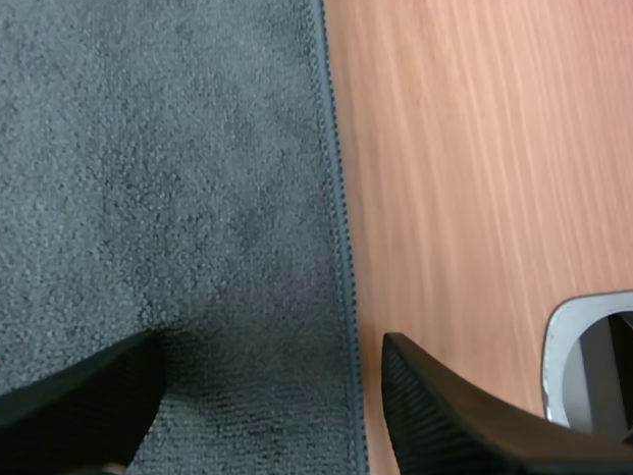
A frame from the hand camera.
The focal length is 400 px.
| the surface at column 103, row 58 depth | 12.0 centimetres |
| the hem at column 339, row 198 z-depth | 12.3 centimetres |
| the surface at column 451, row 274 distance from lens | 12.8 centimetres |
| Euclidean distance the hem at column 339, row 198 to the surface at column 230, row 370 | 6.2 centimetres |
| straight-line distance the surface at column 410, row 123 to the surface at column 3, row 130 | 12.3 centimetres |
| the surface at column 462, row 30 distance to camera | 13.4 centimetres |
| measured depth of the surface at column 410, row 123 | 13.0 centimetres |
